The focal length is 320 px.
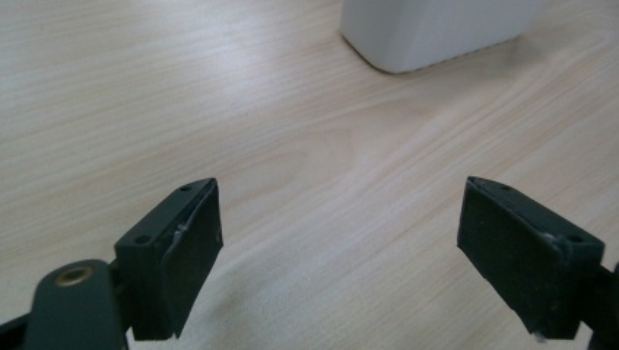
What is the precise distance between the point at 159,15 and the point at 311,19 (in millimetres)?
108

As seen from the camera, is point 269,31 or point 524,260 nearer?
point 524,260

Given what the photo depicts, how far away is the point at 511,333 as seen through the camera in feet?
0.415

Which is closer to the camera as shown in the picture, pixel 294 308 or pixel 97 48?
pixel 294 308

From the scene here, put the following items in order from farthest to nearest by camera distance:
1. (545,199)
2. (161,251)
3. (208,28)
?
(208,28) → (545,199) → (161,251)

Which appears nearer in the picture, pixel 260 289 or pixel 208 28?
pixel 260 289

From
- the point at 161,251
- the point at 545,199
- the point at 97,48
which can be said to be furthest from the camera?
the point at 97,48

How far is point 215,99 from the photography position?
0.181m

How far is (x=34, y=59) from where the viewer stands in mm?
186

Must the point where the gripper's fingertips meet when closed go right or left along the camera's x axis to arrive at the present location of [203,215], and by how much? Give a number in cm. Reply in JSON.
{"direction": "left", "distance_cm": 3.8}

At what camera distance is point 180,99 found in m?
0.179

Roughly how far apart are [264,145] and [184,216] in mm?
94

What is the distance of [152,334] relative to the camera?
0.222ft

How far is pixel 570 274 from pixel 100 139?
0.189 metres

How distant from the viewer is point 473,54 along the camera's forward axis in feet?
0.755

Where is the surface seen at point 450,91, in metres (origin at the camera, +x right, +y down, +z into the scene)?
(0.091, -0.055, 0.205)

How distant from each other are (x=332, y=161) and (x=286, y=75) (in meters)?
0.070

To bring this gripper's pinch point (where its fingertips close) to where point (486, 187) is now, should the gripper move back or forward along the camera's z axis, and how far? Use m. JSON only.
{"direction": "back", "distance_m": 0.027}

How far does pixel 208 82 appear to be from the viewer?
0.188 metres

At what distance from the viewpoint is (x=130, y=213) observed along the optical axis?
13.9 cm

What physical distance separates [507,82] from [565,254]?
19.4cm

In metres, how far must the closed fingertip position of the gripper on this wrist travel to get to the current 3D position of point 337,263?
0.037

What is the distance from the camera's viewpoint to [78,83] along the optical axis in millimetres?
179

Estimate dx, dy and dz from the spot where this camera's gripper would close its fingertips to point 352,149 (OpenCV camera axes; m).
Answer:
(0.013, -0.021, 0.057)

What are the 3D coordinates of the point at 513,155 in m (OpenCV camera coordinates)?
(0.116, -0.011, 0.180)

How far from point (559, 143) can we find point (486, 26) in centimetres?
8.7

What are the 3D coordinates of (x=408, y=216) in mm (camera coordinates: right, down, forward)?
(47, 20, 151)
